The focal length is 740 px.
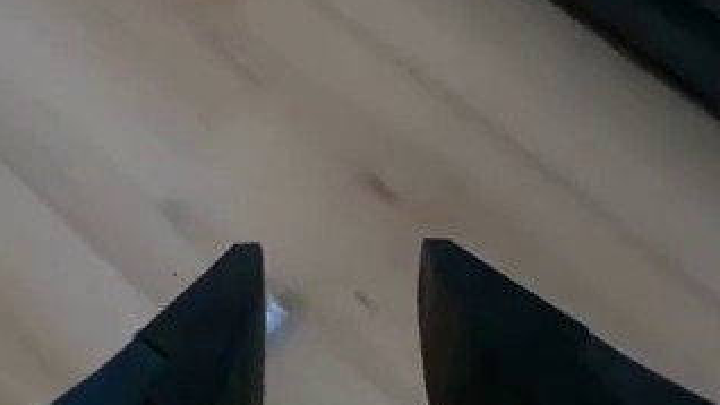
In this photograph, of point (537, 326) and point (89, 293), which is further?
point (89, 293)

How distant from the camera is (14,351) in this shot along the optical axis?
8.36 inches

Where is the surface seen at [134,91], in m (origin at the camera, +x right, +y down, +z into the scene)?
(-0.066, -0.032, 0.207)

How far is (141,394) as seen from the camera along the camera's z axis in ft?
0.201

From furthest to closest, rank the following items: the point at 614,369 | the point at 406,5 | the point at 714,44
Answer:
the point at 406,5 → the point at 714,44 → the point at 614,369

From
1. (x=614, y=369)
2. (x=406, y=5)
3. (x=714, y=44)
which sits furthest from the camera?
(x=406, y=5)

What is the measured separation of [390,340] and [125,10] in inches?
4.76

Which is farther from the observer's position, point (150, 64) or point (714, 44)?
point (150, 64)

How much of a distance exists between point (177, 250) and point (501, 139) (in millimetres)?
93

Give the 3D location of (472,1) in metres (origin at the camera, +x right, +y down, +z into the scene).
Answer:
(0.029, -0.053, 0.195)

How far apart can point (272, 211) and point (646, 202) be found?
94mm

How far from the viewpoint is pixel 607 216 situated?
19.2 cm

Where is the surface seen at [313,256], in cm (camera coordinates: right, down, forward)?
(-1.3, 1.4, 20.1)

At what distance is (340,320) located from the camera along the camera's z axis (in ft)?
0.656

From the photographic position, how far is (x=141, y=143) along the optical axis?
0.680 ft

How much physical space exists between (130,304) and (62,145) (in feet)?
0.170

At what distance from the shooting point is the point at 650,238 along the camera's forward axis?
7.49 inches

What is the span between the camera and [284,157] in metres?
0.202

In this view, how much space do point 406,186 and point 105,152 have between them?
8.8cm

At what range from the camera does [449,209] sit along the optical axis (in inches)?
7.73

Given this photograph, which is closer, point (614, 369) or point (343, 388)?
point (614, 369)

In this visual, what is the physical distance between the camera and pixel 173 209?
20.6 centimetres

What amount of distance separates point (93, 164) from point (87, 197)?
0.034 ft
